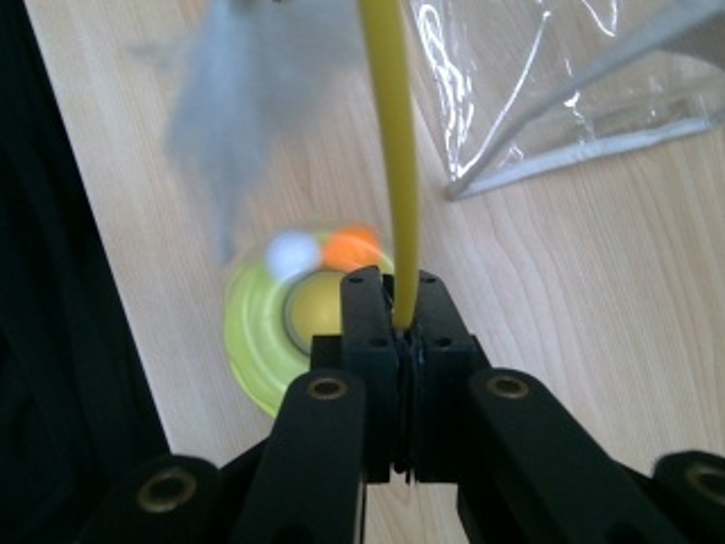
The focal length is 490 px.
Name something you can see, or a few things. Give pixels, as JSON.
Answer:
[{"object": "yellow wand", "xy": [390, 137]}]

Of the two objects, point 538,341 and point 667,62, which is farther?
point 667,62

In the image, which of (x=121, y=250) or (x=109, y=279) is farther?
(x=109, y=279)

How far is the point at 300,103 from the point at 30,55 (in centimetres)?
20.8

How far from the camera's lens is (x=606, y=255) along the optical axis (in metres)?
0.33

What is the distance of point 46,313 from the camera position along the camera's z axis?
322 millimetres

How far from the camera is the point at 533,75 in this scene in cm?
32.5

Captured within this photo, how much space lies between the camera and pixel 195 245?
283mm

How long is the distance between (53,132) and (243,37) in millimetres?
161

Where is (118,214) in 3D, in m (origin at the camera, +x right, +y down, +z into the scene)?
(-0.139, -0.033, 0.276)

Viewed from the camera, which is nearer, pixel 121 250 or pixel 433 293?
pixel 433 293

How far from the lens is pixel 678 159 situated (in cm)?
34.3

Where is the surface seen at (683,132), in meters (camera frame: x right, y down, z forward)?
(0.218, -0.095, 0.340)

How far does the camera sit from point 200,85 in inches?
11.36

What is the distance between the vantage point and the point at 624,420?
0.33 metres

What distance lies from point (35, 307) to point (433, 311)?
1.056ft

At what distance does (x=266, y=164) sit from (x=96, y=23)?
127 mm

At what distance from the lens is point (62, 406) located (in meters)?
0.32
